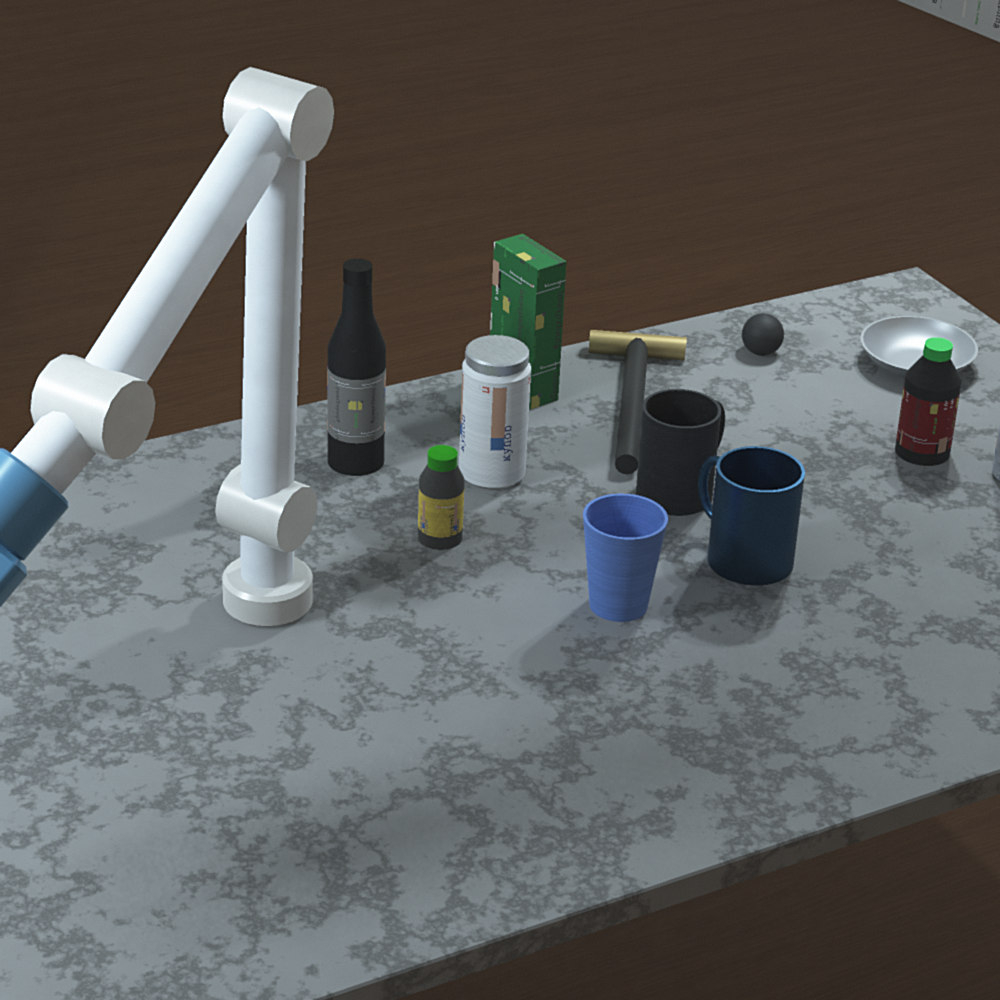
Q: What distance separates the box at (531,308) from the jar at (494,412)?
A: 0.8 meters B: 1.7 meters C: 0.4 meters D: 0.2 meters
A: D: 0.2 meters
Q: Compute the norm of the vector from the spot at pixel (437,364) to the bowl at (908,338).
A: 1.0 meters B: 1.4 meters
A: B: 1.4 meters
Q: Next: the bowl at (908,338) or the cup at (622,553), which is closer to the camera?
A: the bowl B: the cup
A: B: the cup
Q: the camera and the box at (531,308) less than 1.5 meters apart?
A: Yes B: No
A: B: No
